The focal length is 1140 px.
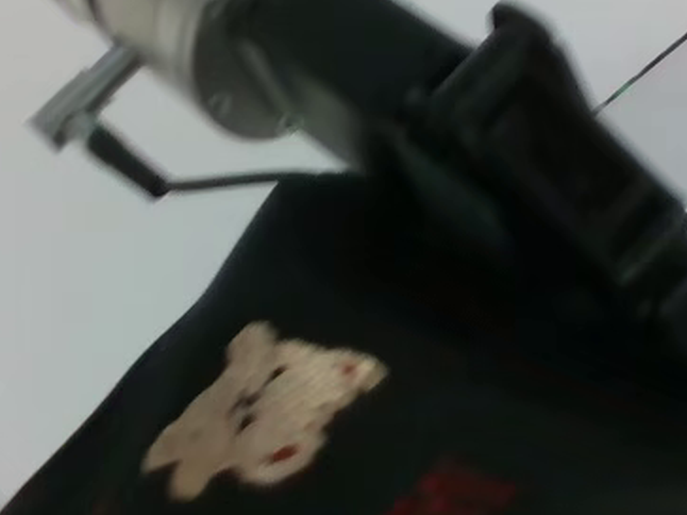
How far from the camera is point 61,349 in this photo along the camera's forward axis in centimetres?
77.7

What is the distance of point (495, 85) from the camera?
19.4 cm

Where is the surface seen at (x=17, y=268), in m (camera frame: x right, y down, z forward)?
(-0.208, 0.008, 0.748)

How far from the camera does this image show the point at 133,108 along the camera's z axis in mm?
725

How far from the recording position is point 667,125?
2.534 feet

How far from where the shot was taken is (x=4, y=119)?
712mm

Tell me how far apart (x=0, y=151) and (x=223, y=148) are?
0.134 meters

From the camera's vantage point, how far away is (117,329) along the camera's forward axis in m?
0.785

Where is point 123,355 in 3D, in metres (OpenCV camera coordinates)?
(-0.150, 0.068, 0.792)

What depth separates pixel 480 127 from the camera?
0.192 meters

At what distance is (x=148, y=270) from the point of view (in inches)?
30.52

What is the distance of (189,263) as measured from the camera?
781mm

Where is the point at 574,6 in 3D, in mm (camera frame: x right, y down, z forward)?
(159, -172, 790)
